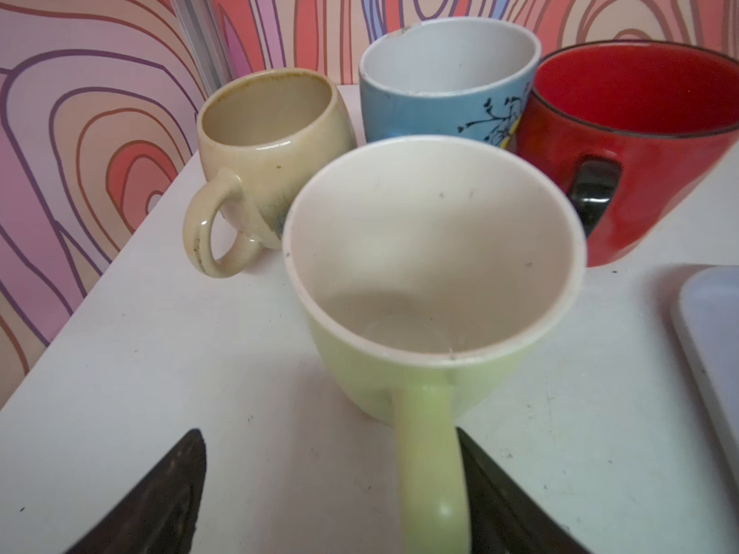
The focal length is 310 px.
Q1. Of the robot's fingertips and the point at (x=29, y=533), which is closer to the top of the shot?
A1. The robot's fingertips are closer to the top edge than the point at (x=29, y=533).

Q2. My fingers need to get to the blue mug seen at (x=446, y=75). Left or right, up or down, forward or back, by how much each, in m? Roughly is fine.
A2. 0.07m to the right, 0.10m up and 0.15m forward from the fingertips.

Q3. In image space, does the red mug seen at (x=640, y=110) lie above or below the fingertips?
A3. The red mug seen at (x=640, y=110) appears above the fingertips in the camera image.

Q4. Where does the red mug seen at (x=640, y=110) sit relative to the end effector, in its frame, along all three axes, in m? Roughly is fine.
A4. It's 0.18m to the right, 0.09m up and 0.13m forward.

